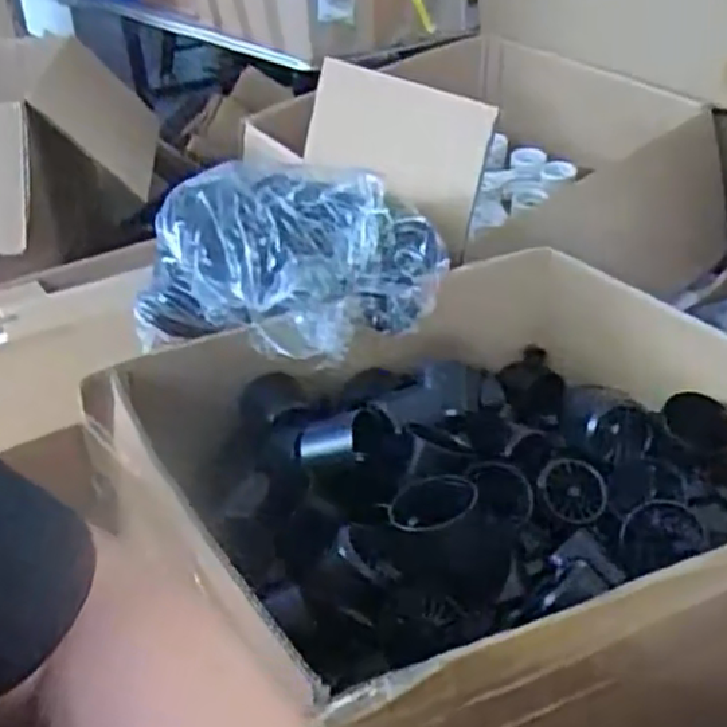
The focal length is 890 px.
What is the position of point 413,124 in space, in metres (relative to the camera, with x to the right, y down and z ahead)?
(0.054, -0.260, 0.978)

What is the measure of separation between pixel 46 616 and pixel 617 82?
53.36 inches

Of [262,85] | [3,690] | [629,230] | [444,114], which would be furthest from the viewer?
[262,85]

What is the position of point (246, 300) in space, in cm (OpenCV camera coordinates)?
(-10.0, -5.4, 76.2)

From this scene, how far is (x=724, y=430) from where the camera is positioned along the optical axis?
760mm

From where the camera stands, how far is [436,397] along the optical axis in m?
0.776

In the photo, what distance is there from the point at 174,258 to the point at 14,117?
48.4 centimetres

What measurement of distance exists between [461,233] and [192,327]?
12.91 inches

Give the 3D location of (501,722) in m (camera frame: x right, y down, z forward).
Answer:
(0.078, 0.202, 0.504)

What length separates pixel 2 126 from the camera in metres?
1.168

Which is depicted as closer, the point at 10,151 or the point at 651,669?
the point at 651,669

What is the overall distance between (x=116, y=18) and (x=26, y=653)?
229.3 centimetres

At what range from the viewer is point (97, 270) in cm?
103.8

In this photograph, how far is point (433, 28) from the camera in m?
1.540

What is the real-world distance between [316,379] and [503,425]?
0.595 feet

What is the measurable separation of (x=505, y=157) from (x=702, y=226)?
0.443 m

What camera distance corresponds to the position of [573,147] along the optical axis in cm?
173.2

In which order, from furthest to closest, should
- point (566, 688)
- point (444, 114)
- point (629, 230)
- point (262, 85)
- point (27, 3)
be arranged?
1. point (27, 3)
2. point (262, 85)
3. point (629, 230)
4. point (444, 114)
5. point (566, 688)

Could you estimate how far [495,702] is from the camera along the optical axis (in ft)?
1.628

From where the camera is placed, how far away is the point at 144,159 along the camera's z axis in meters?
1.542

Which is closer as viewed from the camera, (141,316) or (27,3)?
(141,316)

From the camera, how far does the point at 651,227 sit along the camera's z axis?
1.279m

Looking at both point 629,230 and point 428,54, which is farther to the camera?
point 428,54
